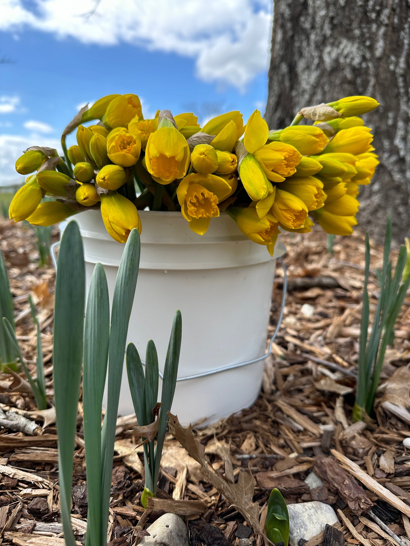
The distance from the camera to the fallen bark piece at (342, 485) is 0.463 meters.
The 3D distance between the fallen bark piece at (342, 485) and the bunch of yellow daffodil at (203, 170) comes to 0.317 meters.
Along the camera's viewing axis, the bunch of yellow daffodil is 0.415 meters out.
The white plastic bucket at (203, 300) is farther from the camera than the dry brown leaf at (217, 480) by 0.076 meters.
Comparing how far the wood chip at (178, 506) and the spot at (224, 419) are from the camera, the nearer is the wood chip at (178, 506).
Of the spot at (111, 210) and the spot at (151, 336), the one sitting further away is the spot at (151, 336).
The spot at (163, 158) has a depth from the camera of 0.404 meters.
